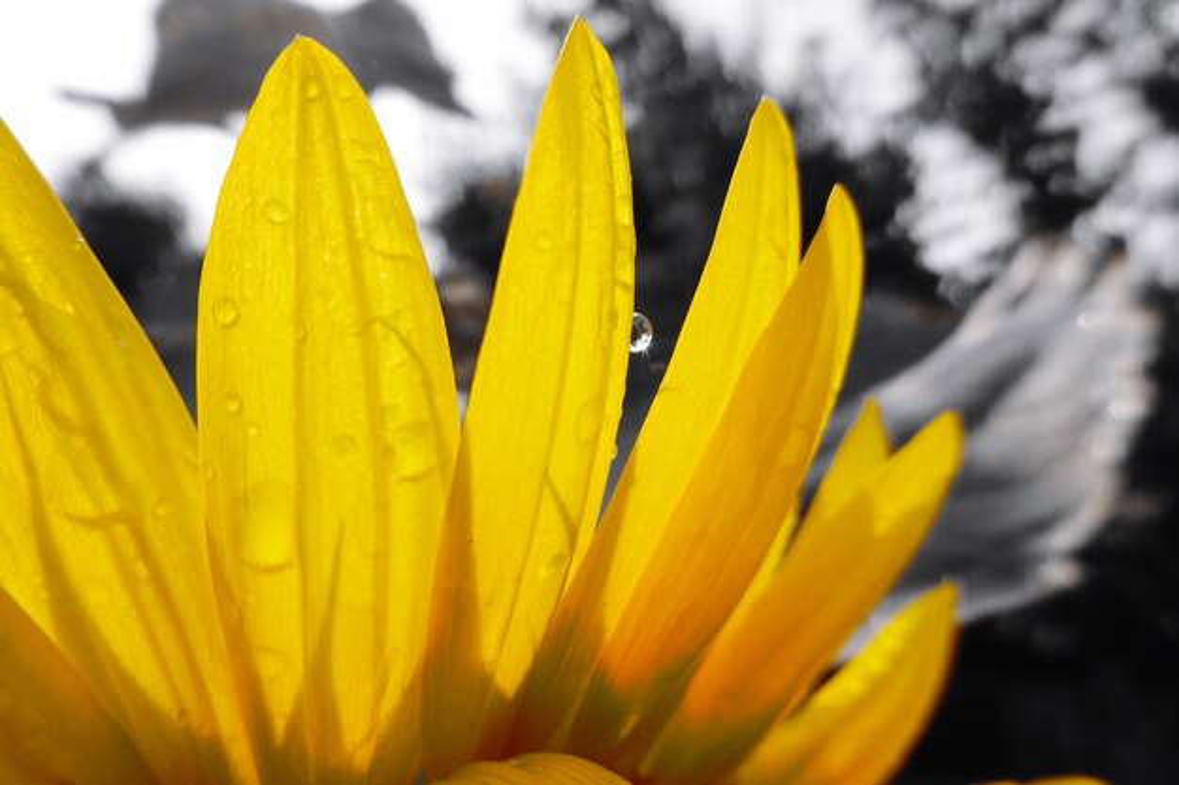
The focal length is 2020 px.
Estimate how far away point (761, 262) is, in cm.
15.6
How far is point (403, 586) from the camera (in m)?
0.150
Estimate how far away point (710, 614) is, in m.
0.158
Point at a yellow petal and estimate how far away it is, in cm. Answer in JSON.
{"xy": [533, 411], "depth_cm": 14.9}
